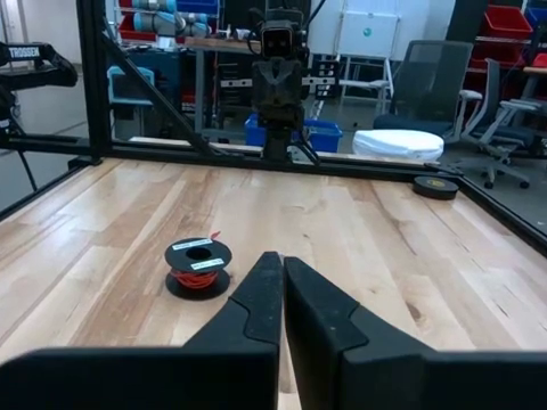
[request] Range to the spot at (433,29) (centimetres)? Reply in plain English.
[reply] 439.6 centimeters.
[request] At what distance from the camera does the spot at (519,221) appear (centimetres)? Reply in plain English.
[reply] I'd say 58.2 centimeters.
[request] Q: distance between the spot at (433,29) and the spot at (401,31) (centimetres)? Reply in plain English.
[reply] That's roughly 34.6 centimeters.
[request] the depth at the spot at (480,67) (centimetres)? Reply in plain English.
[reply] The spot at (480,67) sits about 370.2 centimeters away.
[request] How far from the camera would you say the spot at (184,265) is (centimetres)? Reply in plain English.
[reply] Approximately 34.5 centimeters.
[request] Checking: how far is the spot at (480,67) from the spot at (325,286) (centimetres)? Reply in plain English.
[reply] The distance is about 434.3 centimeters.
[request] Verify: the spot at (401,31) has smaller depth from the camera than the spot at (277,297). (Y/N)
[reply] N
